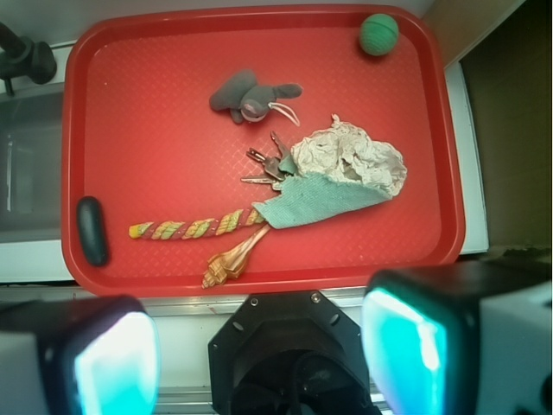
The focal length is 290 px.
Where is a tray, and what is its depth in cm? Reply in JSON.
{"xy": [260, 284], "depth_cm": 27.7}
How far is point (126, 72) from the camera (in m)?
0.313
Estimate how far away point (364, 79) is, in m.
0.315
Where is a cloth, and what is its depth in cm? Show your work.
Pixel: (315, 201)
Edges: (256, 209), (367, 186)
Span in pixels = √((367 − 256)² + (209 − 186)²) = 113 px
Physical span ≈ 11.2 cm
Depth = focal length × physical span / span in pixels = 290 × 11.2 / 113 = 28.7 cm
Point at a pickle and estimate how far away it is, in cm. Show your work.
Pixel: (92, 230)
Edges: (86, 197), (97, 266)
Span in pixels = √((97 − 86)² + (266 − 197)²) = 70 px
Physical span ≈ 7.0 cm
Depth = focal length × physical span / span in pixels = 290 × 7.0 / 70 = 29.0 cm
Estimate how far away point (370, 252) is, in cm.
29.9
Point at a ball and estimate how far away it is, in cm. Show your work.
Pixel: (379, 33)
Edges: (359, 35), (398, 35)
Span in pixels = 398 − 359 = 39 px
Physical span ≈ 4.2 cm
Depth = focal length × physical span / span in pixels = 290 × 4.2 / 39 = 31.2 cm
